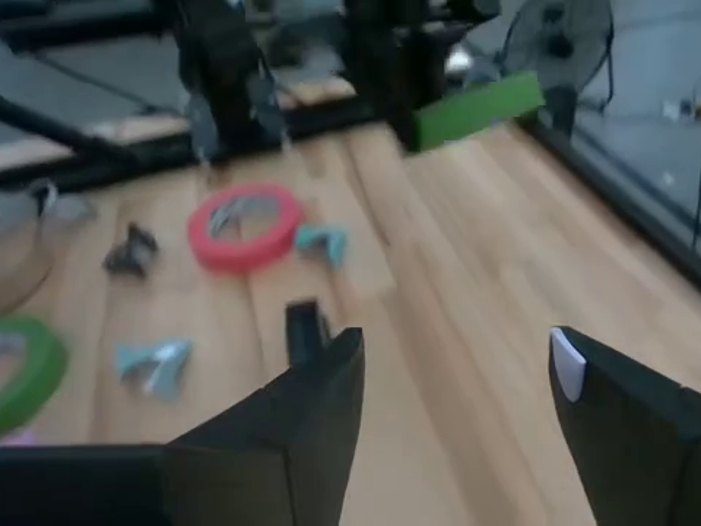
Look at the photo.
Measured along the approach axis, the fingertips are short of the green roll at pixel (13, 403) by 20.9 cm.
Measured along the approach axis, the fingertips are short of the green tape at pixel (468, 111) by 23.4 cm.
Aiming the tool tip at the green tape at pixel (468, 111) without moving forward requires 2.3 cm to the right and 4.1 cm up.
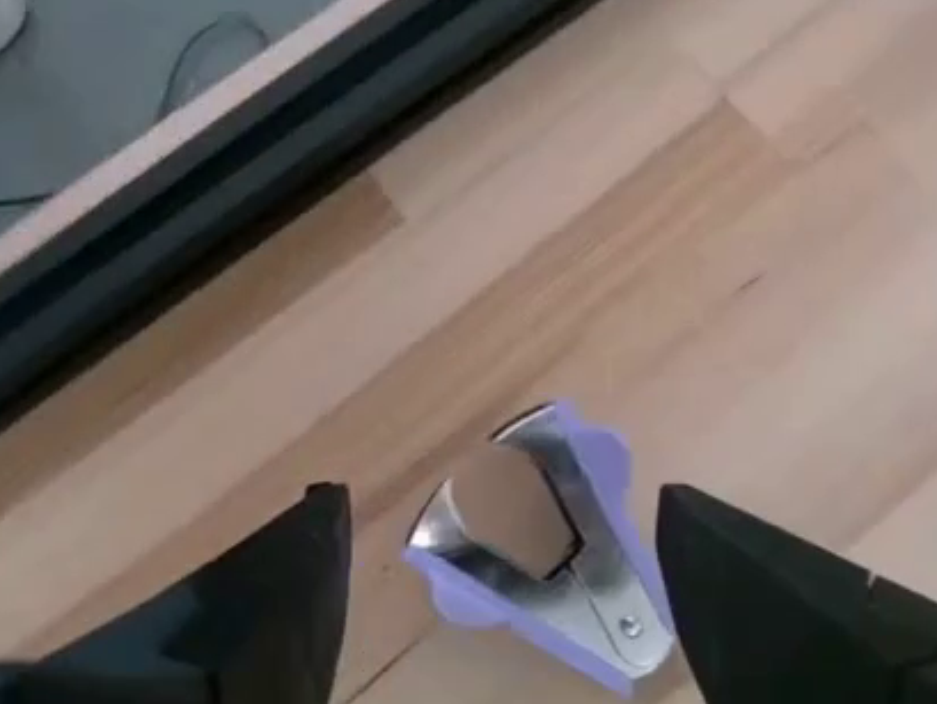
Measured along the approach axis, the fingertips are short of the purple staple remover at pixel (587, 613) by 2.5 cm.
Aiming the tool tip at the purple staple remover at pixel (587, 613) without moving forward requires 1.8 cm to the right and 3.4 cm down.
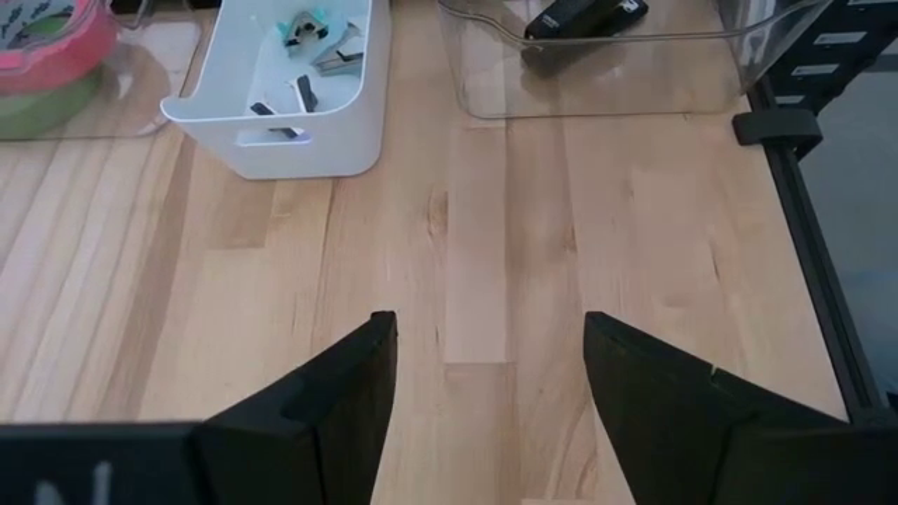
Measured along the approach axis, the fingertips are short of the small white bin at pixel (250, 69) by 33.3 cm.
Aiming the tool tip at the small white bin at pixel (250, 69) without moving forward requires 19.0 cm to the left and 7.5 cm up.
